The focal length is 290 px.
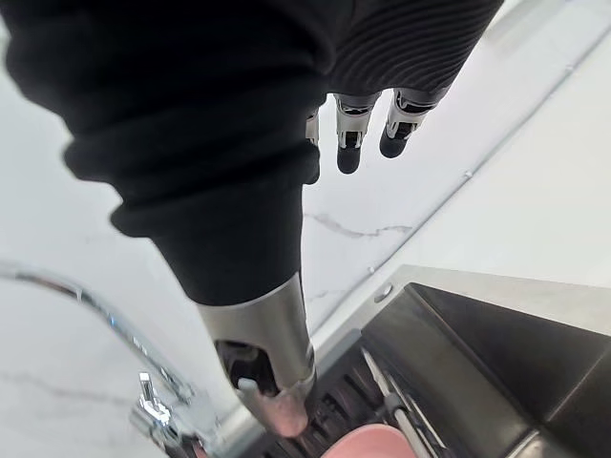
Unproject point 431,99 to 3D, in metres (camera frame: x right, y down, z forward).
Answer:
(0.049, -0.052, 0.107)

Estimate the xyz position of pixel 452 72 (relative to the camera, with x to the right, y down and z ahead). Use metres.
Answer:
(0.048, -0.052, 0.089)

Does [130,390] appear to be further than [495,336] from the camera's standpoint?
Yes

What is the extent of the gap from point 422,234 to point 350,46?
426mm

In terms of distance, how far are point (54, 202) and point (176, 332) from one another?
0.241 m

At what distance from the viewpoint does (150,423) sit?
38.7cm

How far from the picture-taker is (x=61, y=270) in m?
0.412

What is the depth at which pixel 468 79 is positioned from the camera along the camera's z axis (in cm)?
46.6

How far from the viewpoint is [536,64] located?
0.470 meters

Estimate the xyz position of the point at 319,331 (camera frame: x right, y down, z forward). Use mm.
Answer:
(33, 135, 435)

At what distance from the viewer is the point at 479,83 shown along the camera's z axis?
1.536 ft

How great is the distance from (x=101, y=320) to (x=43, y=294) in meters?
0.090

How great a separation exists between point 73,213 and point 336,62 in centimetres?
46.6

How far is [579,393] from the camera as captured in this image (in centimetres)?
8.4

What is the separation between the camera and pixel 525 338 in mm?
105

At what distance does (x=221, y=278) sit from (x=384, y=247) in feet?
1.372

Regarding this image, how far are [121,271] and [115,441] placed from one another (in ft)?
0.753

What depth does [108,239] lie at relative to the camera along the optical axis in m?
0.418

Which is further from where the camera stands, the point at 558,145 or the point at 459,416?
the point at 558,145

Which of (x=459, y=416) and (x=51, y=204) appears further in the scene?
(x=51, y=204)

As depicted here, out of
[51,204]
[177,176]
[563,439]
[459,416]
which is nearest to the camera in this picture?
[177,176]

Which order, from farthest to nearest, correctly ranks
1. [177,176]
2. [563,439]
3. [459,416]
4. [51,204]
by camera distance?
[51,204] > [459,416] > [563,439] > [177,176]

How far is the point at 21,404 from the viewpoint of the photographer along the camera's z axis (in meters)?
0.398
